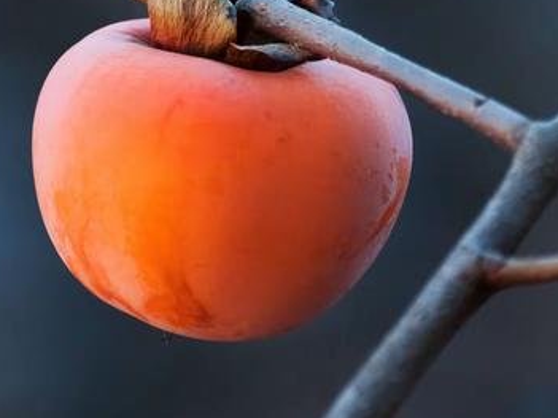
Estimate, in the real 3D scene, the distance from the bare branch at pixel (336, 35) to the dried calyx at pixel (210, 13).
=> A straight line from the bare branch at pixel (336, 35) to the dried calyx at pixel (210, 13) would be 1.8 inches long.
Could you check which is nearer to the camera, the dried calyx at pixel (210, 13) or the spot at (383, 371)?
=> Out of the dried calyx at pixel (210, 13) and the spot at (383, 371), closest to the camera is the spot at (383, 371).
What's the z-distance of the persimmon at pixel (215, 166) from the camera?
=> From the look of it, the persimmon at pixel (215, 166) is 11.7 inches from the camera.
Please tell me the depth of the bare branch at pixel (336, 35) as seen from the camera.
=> The bare branch at pixel (336, 35) lies at roughly 10.9 inches from the camera.
